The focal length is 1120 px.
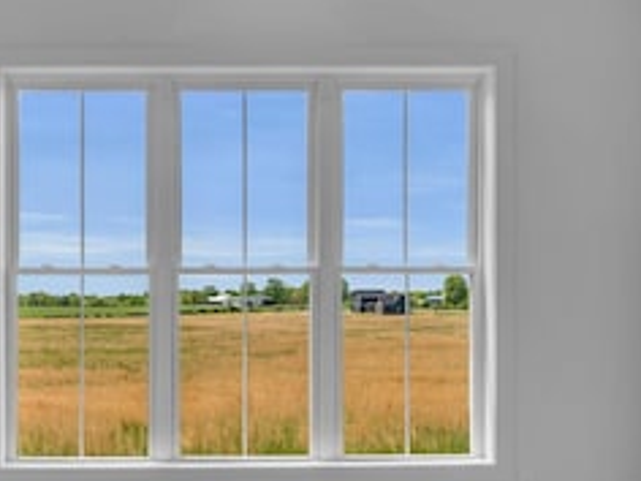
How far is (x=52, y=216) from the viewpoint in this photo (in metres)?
5.08

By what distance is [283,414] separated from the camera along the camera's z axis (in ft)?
17.0

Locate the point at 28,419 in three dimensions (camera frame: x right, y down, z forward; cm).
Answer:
(-134, 82, 502)

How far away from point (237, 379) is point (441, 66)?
1702mm

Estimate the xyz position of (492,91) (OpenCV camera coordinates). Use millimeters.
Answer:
(770, -675, 5309)

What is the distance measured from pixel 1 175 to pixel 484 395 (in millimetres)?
2448

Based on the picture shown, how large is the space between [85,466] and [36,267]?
933mm

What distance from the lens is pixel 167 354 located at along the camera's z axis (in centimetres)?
511

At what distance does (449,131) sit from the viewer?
5.40m

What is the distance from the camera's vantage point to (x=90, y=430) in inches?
199

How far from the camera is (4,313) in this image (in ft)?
16.4

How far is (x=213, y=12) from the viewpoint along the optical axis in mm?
5112

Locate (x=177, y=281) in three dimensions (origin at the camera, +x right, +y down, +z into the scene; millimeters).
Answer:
(-657, 188, 5127)

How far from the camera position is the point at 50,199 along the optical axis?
200 inches

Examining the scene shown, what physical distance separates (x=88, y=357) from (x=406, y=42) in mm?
2041

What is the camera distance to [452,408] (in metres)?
5.33

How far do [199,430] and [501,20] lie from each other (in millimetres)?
2323

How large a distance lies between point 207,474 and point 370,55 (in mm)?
2028
